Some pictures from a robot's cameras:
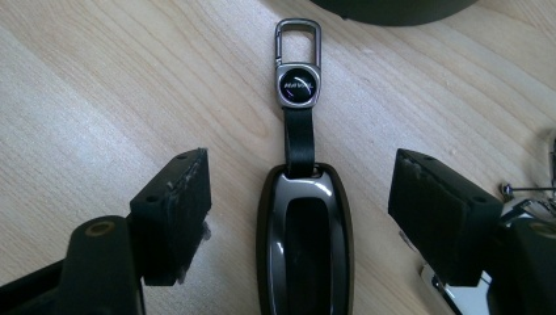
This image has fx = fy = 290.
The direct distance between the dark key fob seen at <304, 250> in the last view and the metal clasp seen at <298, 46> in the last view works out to 0.092 meters.
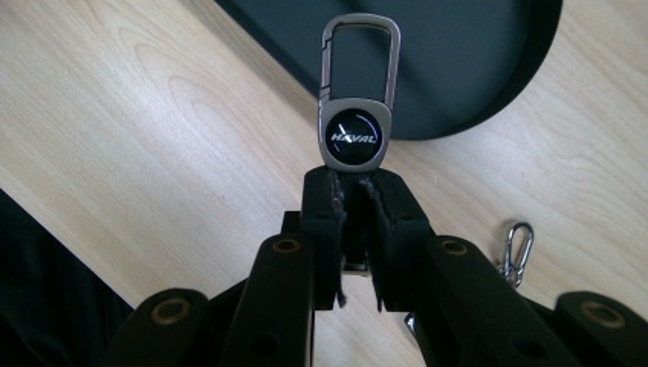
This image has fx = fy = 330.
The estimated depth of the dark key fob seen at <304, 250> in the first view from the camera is 0.115 meters.
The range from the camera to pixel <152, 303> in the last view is 0.060 meters.
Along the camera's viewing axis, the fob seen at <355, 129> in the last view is 0.080 meters out.
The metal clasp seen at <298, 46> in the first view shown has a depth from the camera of 0.134 meters.
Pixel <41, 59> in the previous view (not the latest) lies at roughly 0.125 meters from the camera.
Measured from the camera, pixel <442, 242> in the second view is 0.076 meters away.
